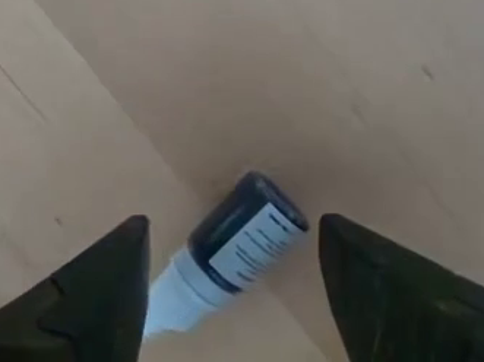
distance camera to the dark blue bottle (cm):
10.3
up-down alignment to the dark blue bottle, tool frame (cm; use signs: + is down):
-0.4
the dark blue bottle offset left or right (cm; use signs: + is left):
-0.3
